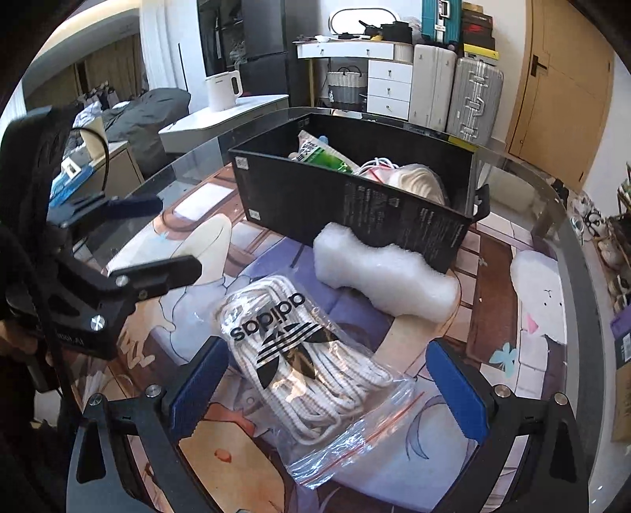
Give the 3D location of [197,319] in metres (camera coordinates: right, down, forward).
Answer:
(-0.094, 0.033, 0.155)

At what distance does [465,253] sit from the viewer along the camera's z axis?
191 mm

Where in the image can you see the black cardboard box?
[355, 197]

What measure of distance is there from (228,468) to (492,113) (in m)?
1.973

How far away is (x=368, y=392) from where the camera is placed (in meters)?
0.108

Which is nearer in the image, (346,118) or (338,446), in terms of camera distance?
(338,446)

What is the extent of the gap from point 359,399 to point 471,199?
0.406 ft

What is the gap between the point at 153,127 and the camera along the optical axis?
111.3cm

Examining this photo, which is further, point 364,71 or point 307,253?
point 364,71

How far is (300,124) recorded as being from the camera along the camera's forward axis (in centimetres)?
21.6

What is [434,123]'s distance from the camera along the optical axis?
4.695 feet

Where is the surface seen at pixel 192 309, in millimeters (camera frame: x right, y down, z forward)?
(-101, 27, 160)

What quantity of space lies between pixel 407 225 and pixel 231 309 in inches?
4.37

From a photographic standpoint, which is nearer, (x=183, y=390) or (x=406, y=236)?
(x=183, y=390)

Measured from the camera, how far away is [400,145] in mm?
201

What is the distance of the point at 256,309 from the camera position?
0.429ft

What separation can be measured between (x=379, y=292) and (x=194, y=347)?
0.128 meters

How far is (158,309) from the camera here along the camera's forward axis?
0.159 metres
